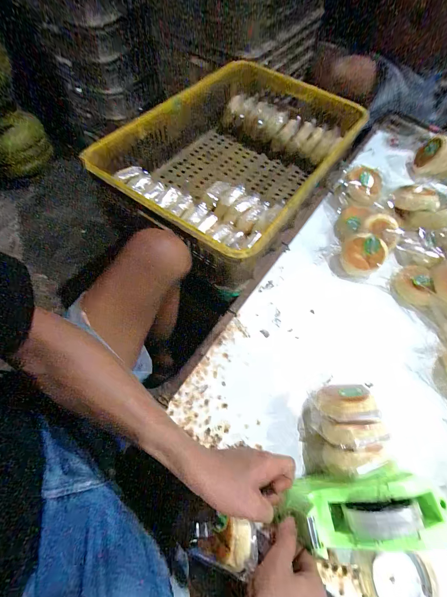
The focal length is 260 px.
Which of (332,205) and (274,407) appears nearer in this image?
(274,407)

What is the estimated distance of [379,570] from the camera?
1.191 feet

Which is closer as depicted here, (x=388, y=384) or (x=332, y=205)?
(x=388, y=384)

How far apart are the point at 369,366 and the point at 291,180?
0.519 meters

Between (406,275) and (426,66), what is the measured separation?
0.673 m

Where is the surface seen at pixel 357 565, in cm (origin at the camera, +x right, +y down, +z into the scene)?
(18.8, 37.4, 36.4)

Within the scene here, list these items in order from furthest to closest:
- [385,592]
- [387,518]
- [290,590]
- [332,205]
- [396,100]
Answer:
[396,100]
[332,205]
[385,592]
[387,518]
[290,590]

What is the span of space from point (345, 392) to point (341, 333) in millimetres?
129

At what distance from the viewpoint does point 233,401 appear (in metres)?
0.453

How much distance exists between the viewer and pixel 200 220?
1.752 ft

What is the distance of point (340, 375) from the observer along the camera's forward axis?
1.567 feet

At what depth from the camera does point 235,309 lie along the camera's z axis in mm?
522

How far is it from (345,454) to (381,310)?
0.295 meters

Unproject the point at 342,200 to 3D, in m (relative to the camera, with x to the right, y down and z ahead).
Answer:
(0.292, -0.239, 0.637)

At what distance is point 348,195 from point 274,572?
686 millimetres

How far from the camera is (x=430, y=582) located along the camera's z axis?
0.354 m

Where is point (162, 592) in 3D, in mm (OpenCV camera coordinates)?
(-81, 391, 346)

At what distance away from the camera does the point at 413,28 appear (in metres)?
0.653

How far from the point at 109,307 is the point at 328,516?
442 mm

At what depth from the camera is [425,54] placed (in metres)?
0.709

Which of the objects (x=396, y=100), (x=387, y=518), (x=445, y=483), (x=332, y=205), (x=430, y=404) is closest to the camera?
(x=387, y=518)

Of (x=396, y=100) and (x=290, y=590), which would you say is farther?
(x=396, y=100)

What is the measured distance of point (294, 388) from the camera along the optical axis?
18.33 inches
